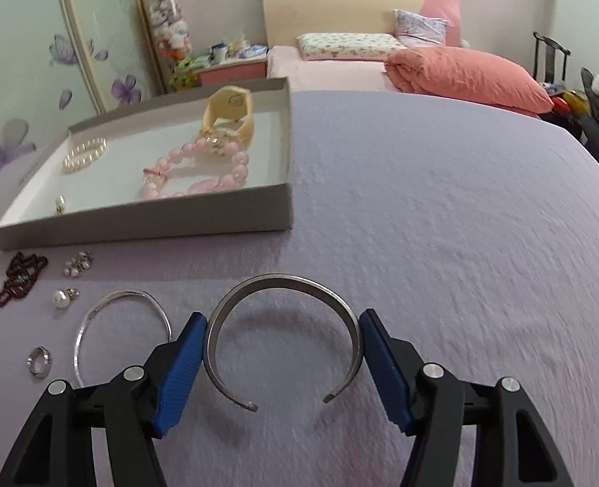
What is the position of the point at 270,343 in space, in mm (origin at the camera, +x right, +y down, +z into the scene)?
(-13, 47, 130)

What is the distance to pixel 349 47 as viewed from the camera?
1.365 meters

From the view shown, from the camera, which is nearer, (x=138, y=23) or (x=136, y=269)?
(x=136, y=269)

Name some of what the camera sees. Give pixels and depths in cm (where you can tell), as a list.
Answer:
- gray tray (147, 228): 16.5 cm
- purple tabletop (446, 230): 17.0 cm
- open silver bangle (282, 334)

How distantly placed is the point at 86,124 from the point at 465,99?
1164mm

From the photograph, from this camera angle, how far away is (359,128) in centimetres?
25.9

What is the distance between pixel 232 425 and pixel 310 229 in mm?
119

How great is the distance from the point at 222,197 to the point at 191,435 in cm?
12.2

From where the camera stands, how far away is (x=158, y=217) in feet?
0.521

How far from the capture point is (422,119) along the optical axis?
10.88 inches

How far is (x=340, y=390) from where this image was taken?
10.6 cm

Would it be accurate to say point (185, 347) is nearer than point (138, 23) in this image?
Yes

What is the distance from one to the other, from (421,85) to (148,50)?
191.0cm

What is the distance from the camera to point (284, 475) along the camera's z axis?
0.290 feet

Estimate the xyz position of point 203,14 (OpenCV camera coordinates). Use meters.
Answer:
(-0.662, -1.663, 1.464)

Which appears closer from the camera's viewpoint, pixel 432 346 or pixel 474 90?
pixel 432 346

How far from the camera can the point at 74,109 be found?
3.119 feet

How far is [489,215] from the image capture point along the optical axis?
0.580 ft
